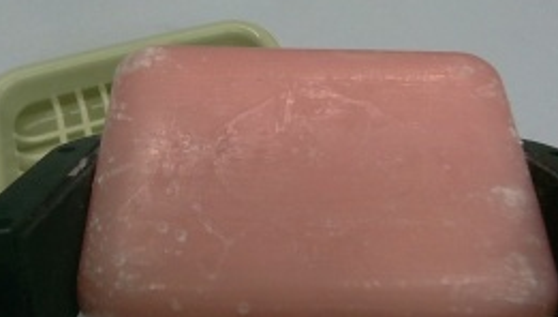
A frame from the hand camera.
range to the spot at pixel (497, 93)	3 inches
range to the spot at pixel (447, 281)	3 inches
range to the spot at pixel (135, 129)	3 inches
